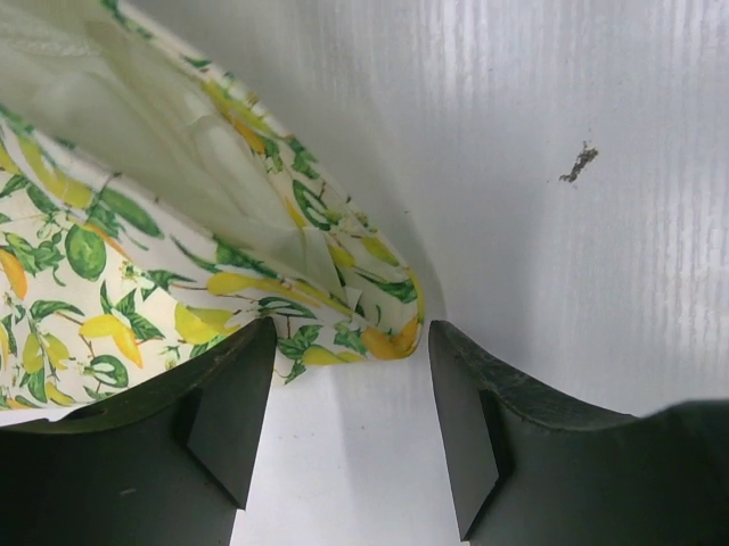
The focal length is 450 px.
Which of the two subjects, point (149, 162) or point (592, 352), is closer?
point (149, 162)

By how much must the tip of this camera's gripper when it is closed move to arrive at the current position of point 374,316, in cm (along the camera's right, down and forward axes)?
(0.8, -0.4, 0.0)

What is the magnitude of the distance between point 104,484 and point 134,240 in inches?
2.92

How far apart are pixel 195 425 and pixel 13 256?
0.167 m

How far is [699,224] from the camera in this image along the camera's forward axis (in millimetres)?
126

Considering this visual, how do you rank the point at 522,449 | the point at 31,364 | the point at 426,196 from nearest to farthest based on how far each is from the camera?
the point at 522,449 → the point at 426,196 → the point at 31,364

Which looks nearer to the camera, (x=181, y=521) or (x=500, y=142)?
(x=181, y=521)

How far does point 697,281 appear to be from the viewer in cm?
13.0

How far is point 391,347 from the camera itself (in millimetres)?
152

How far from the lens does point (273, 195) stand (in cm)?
14.1

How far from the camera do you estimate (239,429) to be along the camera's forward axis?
4.33 inches

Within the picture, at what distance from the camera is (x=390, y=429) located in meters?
0.181

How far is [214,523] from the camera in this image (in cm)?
9.3

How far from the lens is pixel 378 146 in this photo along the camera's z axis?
0.494ft

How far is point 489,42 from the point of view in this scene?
0.440 feet

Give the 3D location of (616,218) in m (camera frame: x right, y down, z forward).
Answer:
(0.075, -0.018, 0.133)

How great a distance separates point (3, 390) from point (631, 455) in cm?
27.0

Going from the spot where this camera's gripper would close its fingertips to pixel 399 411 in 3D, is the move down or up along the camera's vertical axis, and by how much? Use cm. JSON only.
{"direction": "down", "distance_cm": 3.6}

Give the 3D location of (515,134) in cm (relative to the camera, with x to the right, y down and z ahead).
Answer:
(4.6, -4.5, 13.8)

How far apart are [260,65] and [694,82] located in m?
0.134

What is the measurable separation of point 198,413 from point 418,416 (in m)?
0.109

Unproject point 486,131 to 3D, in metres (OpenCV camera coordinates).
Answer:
(0.038, -0.047, 0.141)

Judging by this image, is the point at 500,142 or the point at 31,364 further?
the point at 31,364

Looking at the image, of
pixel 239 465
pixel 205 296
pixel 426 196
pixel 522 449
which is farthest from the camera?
pixel 426 196

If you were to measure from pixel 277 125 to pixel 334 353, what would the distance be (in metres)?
0.080

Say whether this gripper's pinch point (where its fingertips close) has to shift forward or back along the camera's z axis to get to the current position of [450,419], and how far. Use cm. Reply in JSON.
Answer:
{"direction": "back", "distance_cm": 3.9}

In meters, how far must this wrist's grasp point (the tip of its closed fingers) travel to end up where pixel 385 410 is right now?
0.049
